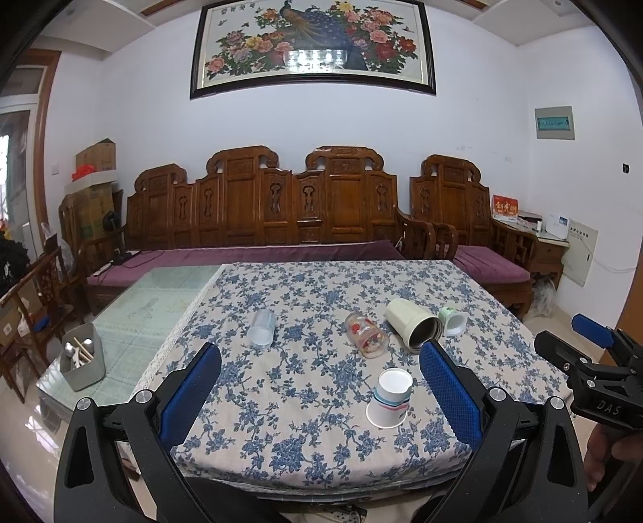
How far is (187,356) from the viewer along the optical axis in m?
0.477

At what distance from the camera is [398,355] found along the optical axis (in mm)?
497

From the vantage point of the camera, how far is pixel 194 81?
1260mm

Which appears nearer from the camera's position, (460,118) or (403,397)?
(403,397)

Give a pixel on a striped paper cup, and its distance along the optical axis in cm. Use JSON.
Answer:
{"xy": [389, 398], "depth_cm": 31.4}

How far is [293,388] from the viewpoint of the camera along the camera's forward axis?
423mm

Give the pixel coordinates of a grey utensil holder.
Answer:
[82, 355]

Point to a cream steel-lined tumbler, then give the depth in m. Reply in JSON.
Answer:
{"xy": [412, 325], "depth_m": 0.471}

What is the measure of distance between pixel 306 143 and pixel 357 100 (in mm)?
480

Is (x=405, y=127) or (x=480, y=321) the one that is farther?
(x=405, y=127)

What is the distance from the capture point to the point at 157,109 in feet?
4.370

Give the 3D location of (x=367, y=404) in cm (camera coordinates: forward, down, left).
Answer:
(38.6, 23.0, -8.2)

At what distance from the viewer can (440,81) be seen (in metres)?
1.296

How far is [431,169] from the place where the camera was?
5.080ft

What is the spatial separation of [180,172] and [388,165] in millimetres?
1528

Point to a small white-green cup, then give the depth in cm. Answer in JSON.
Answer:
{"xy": [452, 320], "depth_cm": 53.7}

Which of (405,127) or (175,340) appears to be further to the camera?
(405,127)

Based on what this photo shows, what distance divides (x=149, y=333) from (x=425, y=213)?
1.722 m

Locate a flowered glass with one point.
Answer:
[366, 335]

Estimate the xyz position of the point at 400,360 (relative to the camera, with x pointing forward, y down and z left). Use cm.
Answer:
(48.1, 18.5, -16.9)

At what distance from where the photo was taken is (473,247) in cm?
152.8

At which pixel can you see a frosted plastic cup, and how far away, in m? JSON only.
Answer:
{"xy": [261, 327], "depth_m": 0.515}

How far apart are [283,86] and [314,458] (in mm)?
1911
